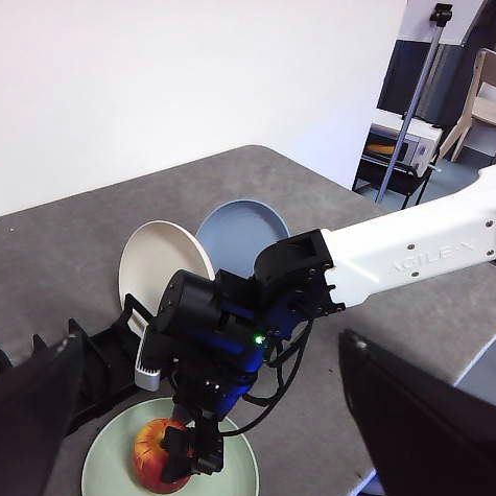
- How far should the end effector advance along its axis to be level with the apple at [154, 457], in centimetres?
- 28.3 cm
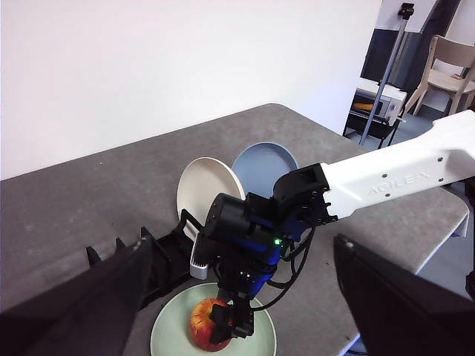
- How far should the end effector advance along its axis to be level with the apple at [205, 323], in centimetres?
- 28.6 cm
